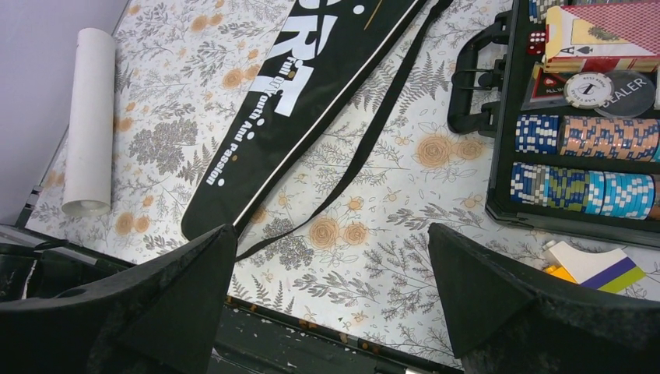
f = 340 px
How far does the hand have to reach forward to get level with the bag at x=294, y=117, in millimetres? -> 293 mm
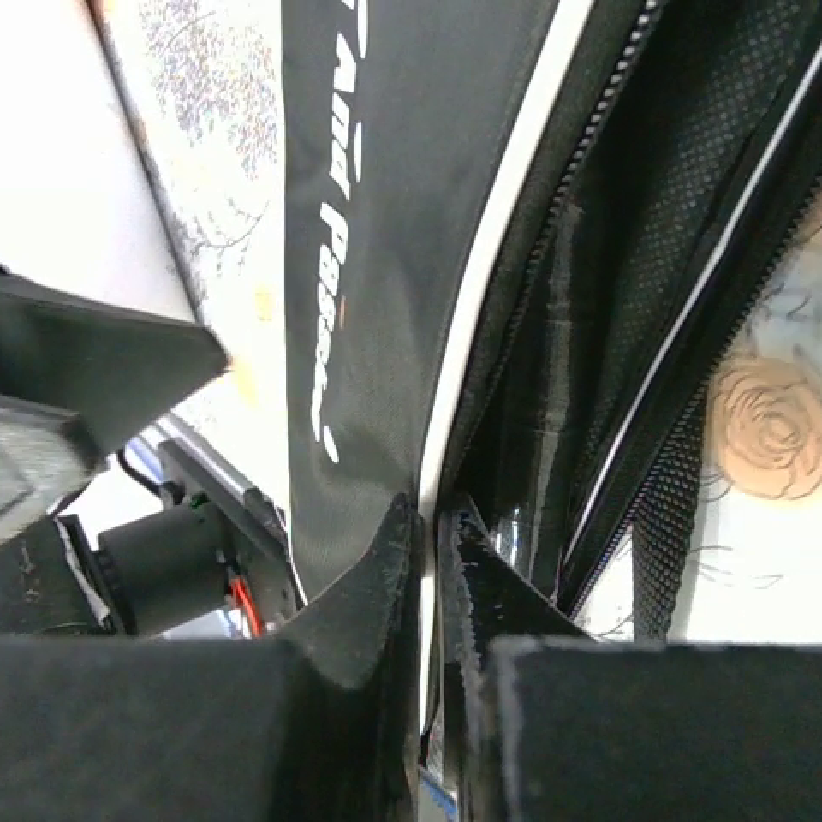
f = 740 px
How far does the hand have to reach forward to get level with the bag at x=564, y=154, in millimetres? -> 16 mm
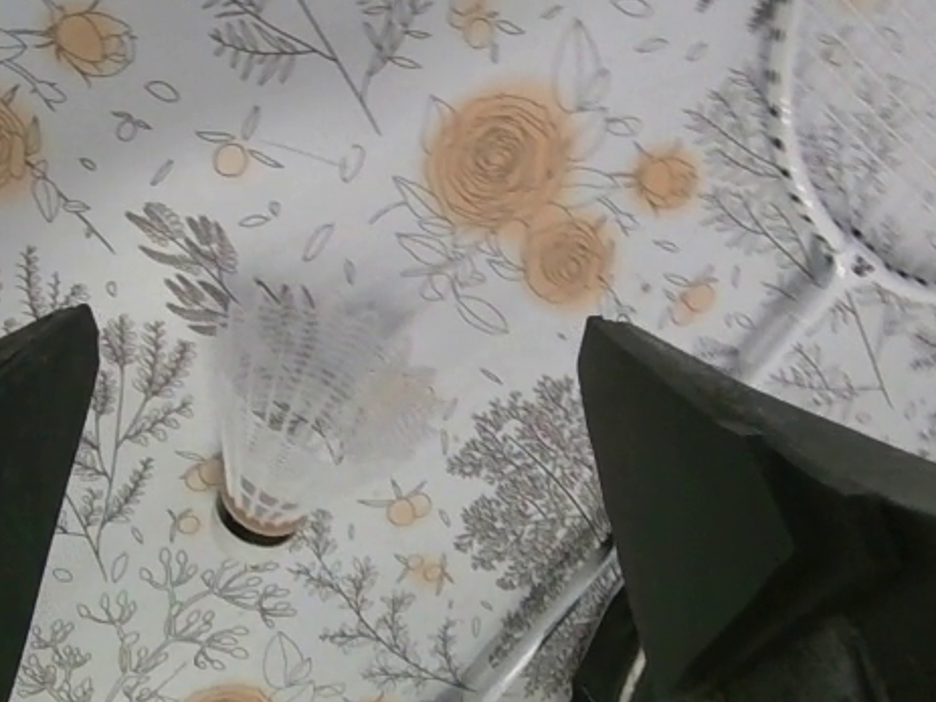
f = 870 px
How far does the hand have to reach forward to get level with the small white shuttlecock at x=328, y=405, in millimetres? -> 49 mm
